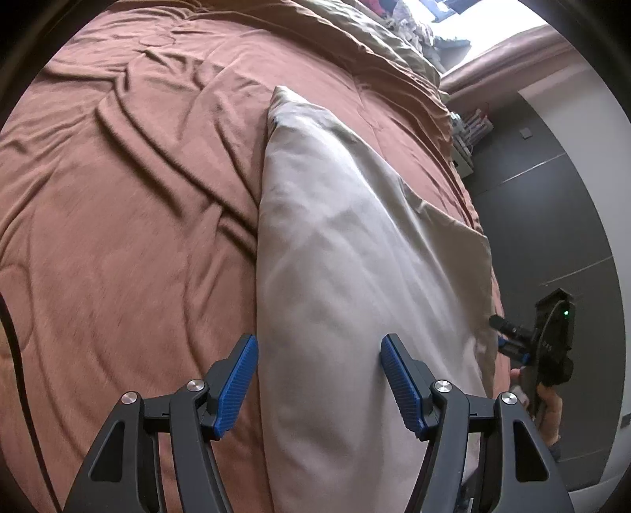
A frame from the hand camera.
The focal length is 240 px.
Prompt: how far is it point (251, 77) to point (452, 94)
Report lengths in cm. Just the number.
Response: 154.9

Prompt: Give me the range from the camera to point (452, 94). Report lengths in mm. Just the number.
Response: 1039

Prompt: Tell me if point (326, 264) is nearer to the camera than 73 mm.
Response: No.

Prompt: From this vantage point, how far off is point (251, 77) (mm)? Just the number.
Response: 220

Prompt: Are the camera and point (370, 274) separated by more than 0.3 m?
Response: No.

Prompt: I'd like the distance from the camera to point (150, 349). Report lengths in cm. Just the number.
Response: 10.3

